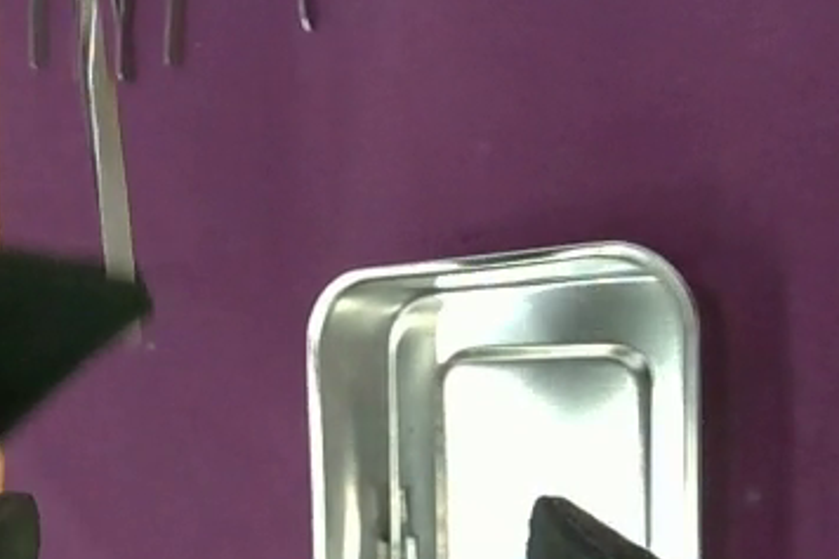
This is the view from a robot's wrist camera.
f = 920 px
[request] Left/right offset of the tray at pixel 484,383 with respect to the end effector? Tell me briefly.
[reply] 7.4cm right or so.
[request] Along the approach axis, how far is the purple cloth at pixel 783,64 ahead of the jaws? Tell me briefly.
[reply] Roughly 19.3cm.
[request] With respect to the gripper, is the purple cloth located on the left or on the right? Answer in a sentence.
[reply] Pretty sure it's right.
[request] How deep is the tray at pixel 484,383 relative to the fingertips, in the gripper's pointing direction? Tell me briefly.
[reply] 16.7cm ahead.
